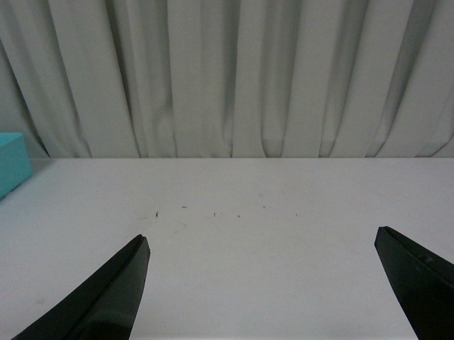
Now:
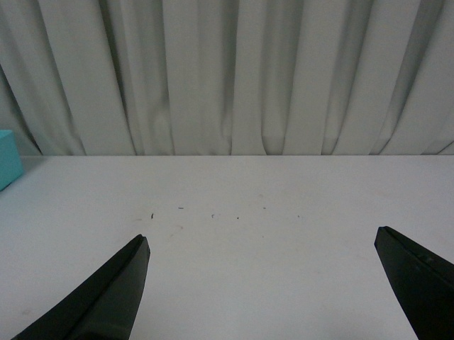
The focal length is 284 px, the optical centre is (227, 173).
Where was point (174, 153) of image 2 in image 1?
[177, 155]
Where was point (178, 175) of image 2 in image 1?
[181, 176]
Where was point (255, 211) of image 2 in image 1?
[255, 210]
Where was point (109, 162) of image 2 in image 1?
[114, 164]
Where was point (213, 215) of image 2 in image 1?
[215, 214]
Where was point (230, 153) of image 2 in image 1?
[231, 155]
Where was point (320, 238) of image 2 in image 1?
[318, 235]
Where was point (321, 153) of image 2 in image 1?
[319, 155]
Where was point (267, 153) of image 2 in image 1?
[266, 155]
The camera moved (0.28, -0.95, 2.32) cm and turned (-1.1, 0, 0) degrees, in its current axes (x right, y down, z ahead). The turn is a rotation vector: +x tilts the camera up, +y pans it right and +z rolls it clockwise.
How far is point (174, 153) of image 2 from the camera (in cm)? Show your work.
Match in image 1: (177, 155)
Lens distortion: small
Without the rotation = (177, 155) rotated by (1.1, 0, 0) degrees = (177, 150)
Shift in x = 177 − 174 = 3 px, too small to triangulate
Depth ≈ 68.1 cm
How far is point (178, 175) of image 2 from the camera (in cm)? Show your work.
Match in image 1: (181, 176)
Lens distortion: small
Without the rotation = (181, 176) rotated by (1.1, 0, 0) degrees = (181, 171)
Shift in y = 171 − 175 = -4 px, too small to triangulate
Depth ≈ 63.3 cm
